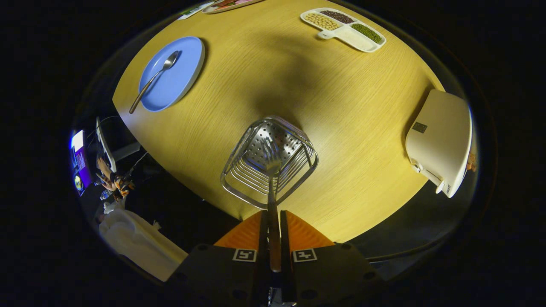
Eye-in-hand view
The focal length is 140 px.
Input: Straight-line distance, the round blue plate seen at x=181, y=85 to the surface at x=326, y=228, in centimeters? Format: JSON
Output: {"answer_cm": 49.3}
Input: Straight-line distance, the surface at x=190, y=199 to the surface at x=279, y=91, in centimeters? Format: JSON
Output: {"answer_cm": 33.8}
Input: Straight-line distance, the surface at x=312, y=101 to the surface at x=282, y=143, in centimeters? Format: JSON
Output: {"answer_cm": 9.1}
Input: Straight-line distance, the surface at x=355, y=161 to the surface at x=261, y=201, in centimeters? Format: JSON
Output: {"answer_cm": 20.8}
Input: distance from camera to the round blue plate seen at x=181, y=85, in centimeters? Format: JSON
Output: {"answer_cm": 18.3}
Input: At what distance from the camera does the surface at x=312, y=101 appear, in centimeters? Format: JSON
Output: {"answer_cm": 19.5}
